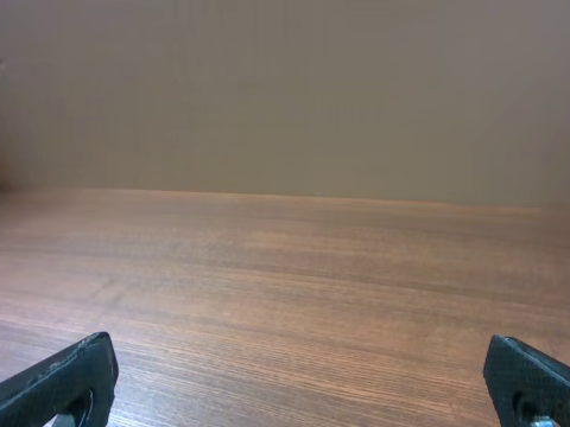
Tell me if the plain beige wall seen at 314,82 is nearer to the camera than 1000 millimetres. yep
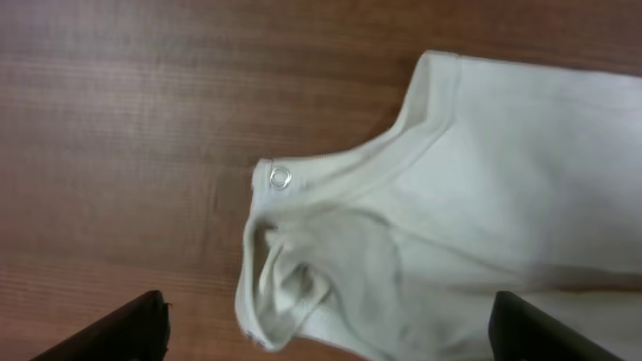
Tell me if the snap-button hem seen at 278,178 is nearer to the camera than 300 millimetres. yep
